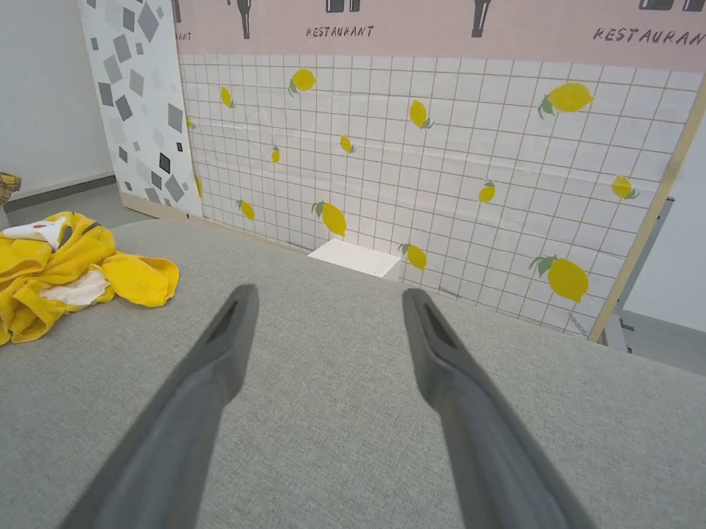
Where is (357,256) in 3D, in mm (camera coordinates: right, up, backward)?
(13, 22, -965)

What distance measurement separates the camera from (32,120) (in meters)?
1.393

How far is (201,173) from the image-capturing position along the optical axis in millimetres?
1198

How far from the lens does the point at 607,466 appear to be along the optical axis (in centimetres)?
24.8

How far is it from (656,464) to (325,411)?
22.5 cm

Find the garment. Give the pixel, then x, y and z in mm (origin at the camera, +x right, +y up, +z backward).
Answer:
(31, 282), at (-301, -17, -304)

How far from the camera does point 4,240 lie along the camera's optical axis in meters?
0.371

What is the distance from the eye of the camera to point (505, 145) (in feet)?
2.483

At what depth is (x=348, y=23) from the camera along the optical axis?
0.794 m

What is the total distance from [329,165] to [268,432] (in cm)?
81.3

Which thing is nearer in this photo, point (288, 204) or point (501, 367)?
point (501, 367)

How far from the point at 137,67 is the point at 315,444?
1.374 meters

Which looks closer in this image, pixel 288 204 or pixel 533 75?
pixel 533 75

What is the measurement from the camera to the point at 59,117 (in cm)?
148.2

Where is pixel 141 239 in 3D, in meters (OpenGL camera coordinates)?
(-0.318, 0.038, -0.514)

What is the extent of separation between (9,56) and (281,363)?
6.095ft

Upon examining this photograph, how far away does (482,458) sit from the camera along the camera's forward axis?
65 mm

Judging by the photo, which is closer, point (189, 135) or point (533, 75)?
point (533, 75)
